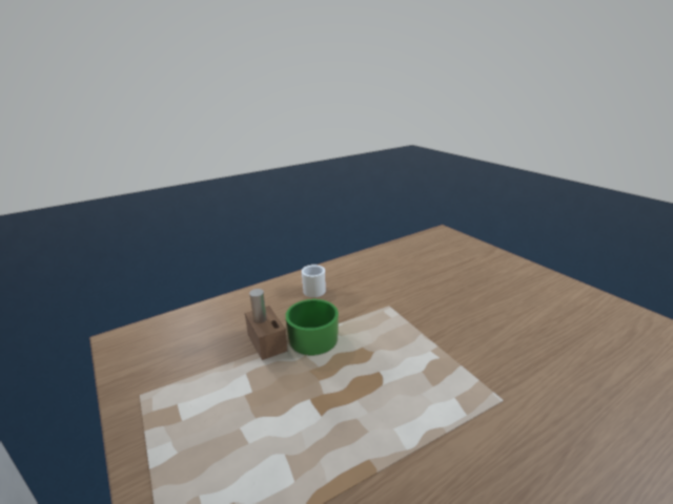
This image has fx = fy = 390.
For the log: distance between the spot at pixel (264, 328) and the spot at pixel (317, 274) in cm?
22.1 centimetres
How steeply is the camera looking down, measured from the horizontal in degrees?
26°
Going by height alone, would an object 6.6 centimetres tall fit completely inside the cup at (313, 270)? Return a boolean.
false
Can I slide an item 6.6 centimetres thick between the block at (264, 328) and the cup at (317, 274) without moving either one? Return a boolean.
true
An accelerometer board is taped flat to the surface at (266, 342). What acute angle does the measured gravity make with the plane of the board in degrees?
0°
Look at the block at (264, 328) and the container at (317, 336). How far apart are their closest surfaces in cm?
0.6 centimetres
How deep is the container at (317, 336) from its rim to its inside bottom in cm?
5.2 centimetres
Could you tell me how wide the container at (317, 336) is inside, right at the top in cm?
8.0 centimetres
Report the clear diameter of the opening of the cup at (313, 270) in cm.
4.1 centimetres
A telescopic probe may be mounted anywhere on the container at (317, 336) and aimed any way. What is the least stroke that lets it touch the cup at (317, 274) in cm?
9.1 centimetres
